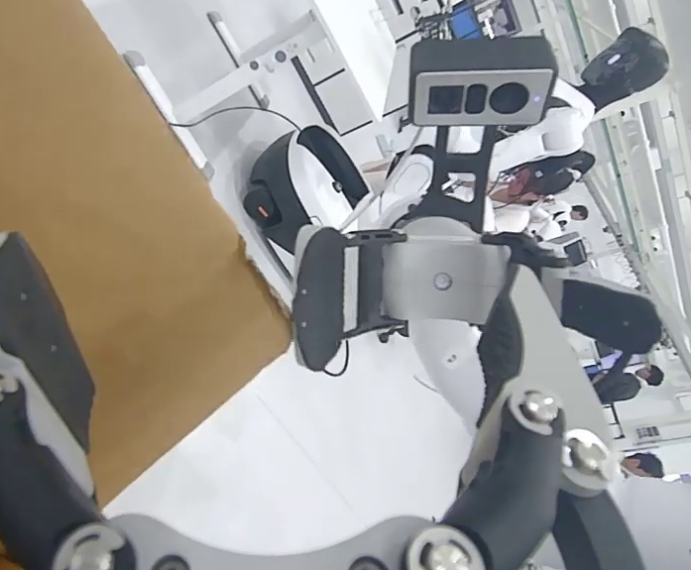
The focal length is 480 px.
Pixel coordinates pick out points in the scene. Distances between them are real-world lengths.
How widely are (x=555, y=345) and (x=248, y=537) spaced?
1.51m

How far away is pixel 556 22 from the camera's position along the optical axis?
20.200 ft

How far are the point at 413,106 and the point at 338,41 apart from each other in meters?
1.16

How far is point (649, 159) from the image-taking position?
20.822 ft

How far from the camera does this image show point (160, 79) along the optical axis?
62.51 inches

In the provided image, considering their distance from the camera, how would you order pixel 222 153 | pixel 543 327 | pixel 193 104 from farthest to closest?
pixel 222 153, pixel 193 104, pixel 543 327

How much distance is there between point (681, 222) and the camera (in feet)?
21.05

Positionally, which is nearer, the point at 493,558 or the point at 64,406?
the point at 493,558

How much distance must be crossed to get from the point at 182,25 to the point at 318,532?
202.2 centimetres

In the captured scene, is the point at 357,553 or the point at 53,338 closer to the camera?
the point at 357,553

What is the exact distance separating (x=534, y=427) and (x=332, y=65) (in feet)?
10.23

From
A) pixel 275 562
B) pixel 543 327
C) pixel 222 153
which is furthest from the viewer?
pixel 222 153

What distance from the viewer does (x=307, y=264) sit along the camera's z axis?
0.19m

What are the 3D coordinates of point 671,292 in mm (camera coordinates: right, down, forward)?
(4269, 94, 6821)

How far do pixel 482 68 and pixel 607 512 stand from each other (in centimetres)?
19.9

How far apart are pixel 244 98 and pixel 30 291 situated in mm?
2174

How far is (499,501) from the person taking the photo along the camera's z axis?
0.07m

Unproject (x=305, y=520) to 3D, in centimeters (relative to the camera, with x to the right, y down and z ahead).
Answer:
(-13.4, 79.3, 164.3)

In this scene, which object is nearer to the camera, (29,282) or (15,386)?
(15,386)

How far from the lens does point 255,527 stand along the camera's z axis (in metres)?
1.43

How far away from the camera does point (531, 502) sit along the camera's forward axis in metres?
0.07

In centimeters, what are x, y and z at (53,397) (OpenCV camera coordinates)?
(-5.5, 2.2, 8.4)

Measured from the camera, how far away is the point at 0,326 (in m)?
0.08
